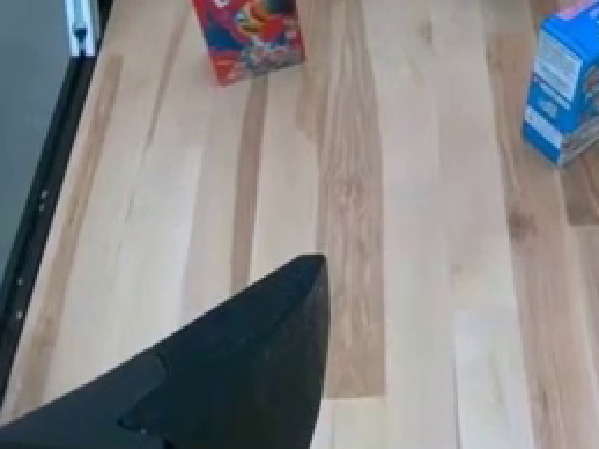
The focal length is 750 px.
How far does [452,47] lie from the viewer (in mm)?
623

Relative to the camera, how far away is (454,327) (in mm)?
490

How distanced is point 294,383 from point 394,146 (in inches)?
19.45

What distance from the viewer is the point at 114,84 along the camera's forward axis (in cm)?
64.3

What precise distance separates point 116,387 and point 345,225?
474 mm

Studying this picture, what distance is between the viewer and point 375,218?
0.542 metres

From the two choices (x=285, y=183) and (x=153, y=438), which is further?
(x=285, y=183)

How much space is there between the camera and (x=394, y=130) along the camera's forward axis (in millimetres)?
582

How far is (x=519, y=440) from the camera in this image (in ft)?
1.463

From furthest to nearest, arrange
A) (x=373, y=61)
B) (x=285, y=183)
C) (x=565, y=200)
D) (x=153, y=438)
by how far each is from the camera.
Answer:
(x=373, y=61) → (x=285, y=183) → (x=565, y=200) → (x=153, y=438)

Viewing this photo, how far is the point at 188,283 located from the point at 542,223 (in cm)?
25.1

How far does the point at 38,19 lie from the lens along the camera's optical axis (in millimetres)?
1940

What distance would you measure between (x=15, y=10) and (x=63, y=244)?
5.252 feet

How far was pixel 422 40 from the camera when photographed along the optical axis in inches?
24.80

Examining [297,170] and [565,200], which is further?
[297,170]

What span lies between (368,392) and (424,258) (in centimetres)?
10.2

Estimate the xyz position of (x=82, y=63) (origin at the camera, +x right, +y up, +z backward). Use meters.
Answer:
(-0.177, 0.136, -0.657)

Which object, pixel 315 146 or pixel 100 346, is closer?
pixel 100 346

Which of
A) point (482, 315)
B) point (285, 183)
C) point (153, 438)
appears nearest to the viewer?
point (153, 438)

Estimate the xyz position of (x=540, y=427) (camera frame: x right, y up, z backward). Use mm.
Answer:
(147, -124, -448)

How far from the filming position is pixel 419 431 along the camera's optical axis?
0.458 metres

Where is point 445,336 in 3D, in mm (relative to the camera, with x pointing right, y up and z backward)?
(97, -73, -487)

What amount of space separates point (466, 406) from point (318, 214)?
0.174 meters
